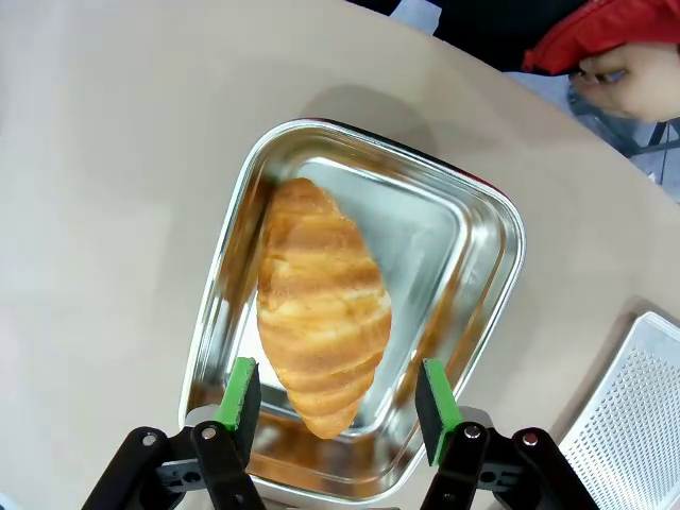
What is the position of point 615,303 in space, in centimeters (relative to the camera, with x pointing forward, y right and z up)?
(22.3, 19.4, -2.9)

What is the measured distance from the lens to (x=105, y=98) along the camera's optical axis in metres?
0.19

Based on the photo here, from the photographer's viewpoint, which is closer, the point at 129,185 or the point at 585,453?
the point at 129,185

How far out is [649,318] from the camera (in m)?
0.21

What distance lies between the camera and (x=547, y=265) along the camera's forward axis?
0.22 meters

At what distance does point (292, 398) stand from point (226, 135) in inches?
5.84

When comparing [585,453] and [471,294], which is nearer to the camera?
[471,294]

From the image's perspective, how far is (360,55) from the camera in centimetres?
18.8

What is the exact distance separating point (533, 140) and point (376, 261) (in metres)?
0.12

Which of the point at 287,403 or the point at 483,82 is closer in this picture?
the point at 483,82

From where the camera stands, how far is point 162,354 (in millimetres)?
231

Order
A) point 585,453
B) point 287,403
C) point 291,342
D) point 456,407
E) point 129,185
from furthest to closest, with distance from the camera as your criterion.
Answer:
1. point 585,453
2. point 287,403
3. point 129,185
4. point 291,342
5. point 456,407

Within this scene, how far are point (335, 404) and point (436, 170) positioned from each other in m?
0.13

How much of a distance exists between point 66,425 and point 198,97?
11.40 inches

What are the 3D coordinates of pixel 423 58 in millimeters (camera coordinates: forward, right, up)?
(188, 45, 111)

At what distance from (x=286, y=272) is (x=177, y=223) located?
0.08 m

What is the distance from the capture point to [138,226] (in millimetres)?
210

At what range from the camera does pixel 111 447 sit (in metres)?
0.26

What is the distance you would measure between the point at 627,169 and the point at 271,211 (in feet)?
0.75

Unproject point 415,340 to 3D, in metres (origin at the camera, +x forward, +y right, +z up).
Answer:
(0.222, 0.044, -0.046)

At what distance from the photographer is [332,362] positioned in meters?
0.18

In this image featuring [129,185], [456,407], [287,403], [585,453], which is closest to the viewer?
[456,407]

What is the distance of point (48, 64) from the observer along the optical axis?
0.597 ft
